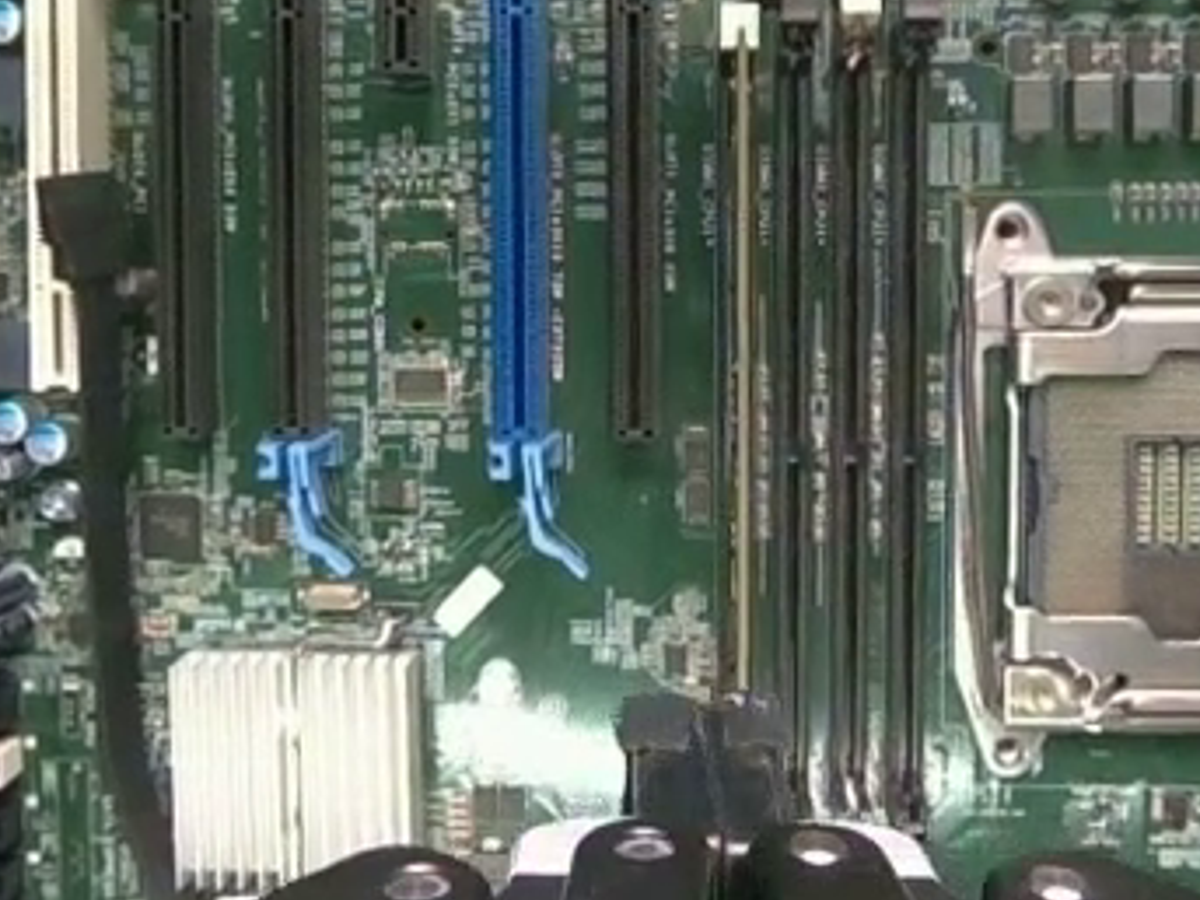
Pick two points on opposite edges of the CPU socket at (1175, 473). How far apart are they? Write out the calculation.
Real size: about 8.4 cm
Edge pixels: (1175, 260), (1175, 730)
Apparent size = 730 - 260 = 470 px
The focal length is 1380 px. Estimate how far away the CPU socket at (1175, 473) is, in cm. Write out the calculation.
Distance from the camera = focal length * real size / apparent size = 1380 * 8.4 / 470 = 24.7 cm
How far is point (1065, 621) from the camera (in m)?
0.245
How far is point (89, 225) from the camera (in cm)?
23.8
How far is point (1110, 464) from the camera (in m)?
0.245
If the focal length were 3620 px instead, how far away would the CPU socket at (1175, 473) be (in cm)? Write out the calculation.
Distance from the camera = focal length * real size / apparent size = 3620 * 8.4 / 470 = 64.7 cm
